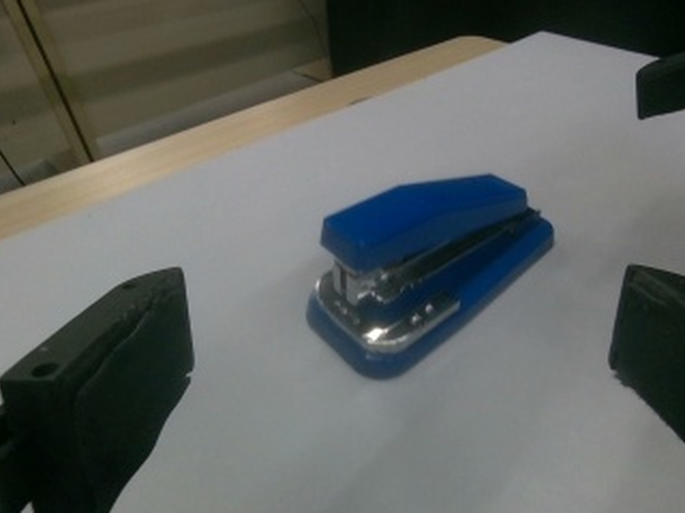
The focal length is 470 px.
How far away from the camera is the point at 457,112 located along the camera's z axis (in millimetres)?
374

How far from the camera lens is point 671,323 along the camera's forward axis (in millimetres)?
76

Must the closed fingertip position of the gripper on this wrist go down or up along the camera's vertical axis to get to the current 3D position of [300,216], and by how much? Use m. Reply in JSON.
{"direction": "up", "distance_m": 0.031}

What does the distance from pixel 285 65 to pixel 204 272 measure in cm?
155.6

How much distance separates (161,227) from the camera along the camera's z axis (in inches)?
10.79

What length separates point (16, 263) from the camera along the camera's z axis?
254mm

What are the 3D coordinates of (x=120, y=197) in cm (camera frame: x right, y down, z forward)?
(-14.1, -3.8, 30.0)

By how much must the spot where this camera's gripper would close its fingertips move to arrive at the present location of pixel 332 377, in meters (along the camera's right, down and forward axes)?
(-0.016, 0.042, 0.079)

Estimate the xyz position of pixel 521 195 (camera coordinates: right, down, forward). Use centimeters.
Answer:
(8.7, -3.0, 22.3)

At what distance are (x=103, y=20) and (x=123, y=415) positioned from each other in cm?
142.7

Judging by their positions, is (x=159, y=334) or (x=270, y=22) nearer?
(x=159, y=334)

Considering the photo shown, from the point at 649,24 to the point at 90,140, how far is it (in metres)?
1.323

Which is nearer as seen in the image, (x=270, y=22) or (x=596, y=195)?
(x=596, y=195)

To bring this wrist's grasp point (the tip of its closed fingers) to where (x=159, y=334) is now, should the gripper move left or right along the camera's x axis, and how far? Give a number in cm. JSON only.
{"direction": "left", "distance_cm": 4.4}

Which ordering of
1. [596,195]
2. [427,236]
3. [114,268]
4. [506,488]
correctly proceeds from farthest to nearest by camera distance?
[596,195], [114,268], [427,236], [506,488]

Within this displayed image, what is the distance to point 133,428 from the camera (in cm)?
7.3

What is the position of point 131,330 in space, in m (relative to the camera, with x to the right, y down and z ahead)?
(-0.033, 0.012, 0.074)

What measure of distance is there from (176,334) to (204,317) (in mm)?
138

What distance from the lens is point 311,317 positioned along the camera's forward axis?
0.208 metres

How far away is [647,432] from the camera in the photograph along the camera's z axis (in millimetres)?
167

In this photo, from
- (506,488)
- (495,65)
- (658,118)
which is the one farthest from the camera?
(495,65)

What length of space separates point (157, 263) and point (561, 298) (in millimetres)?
206

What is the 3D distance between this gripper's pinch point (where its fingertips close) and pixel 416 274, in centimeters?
8.7

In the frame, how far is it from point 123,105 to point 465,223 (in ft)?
4.536

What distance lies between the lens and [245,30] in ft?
4.835

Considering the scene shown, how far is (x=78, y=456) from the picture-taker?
61 mm

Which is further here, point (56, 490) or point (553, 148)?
point (553, 148)
